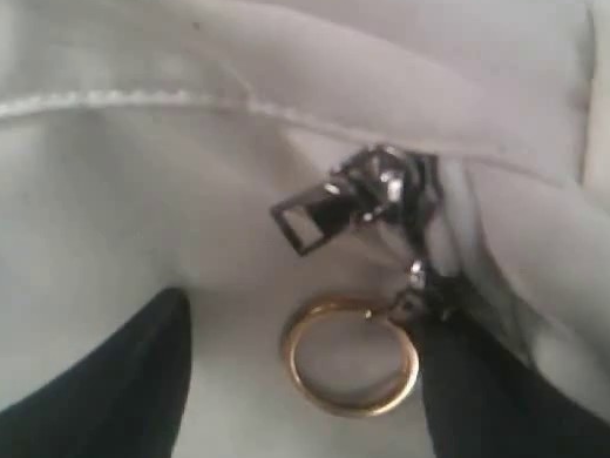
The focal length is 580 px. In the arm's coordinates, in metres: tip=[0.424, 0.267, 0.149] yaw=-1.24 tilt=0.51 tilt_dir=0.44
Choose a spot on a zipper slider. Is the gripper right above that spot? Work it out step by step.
Zipper slider: at (359, 204)
Going straight down, the gripper lands at: (308, 340)
Error right in the image ~ 0.010 m
Error up in the image ~ 0.025 m
Image right, in the arm's axes = (cos(yaw), sin(yaw)) = (cos(-1.24), sin(-1.24)) = (0.325, -0.946)
Image up, in the arm's axes = (-sin(yaw), cos(yaw)) = (0.946, 0.325)
Move = error right * image right + error up * image up = 0.010 * (0.325, -0.946) + 0.025 * (0.946, 0.325) = (0.027, -0.001) m
New position = tip + move = (0.424, 0.267) + (0.027, -0.001) = (0.451, 0.266) m
Length of the move = sqrt(0.027**2 + (-0.001)**2) = 0.027 m
Lined up (within 0.02 m)? 0.027 >= 0.02, so no
